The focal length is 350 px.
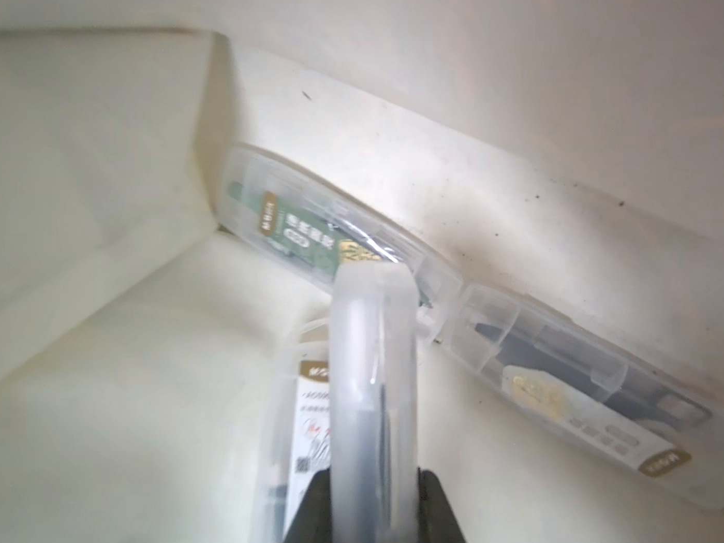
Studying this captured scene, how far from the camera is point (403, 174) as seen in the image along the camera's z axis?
0.16 m

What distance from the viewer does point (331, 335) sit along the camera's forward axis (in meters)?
0.08

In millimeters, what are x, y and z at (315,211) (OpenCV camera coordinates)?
(-22, -26, 168)

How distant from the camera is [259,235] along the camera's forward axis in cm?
17.4

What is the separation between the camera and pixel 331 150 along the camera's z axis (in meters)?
0.17

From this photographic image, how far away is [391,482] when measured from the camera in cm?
7.4

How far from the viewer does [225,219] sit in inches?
6.94

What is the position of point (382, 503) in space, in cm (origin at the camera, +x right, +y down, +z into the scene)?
(0.5, 4.7, 7.3)

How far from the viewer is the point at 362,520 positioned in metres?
0.07

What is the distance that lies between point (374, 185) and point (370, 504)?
0.13 metres

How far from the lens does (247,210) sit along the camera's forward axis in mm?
175

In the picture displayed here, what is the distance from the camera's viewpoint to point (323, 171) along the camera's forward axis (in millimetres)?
172

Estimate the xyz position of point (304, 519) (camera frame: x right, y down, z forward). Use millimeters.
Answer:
(-12, 49, 71)
